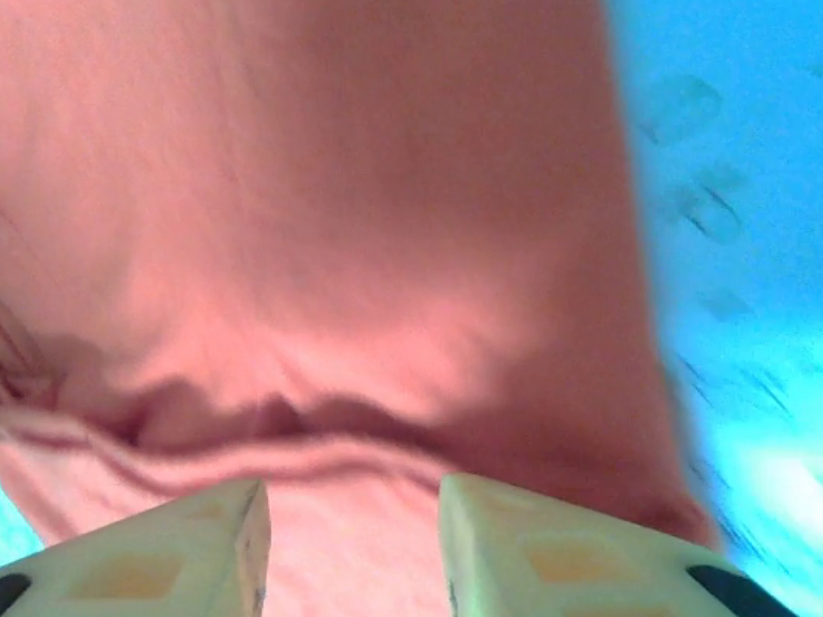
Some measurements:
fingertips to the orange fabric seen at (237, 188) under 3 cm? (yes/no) No
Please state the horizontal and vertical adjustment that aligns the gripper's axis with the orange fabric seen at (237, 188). 2.0 cm left / 4.0 cm up
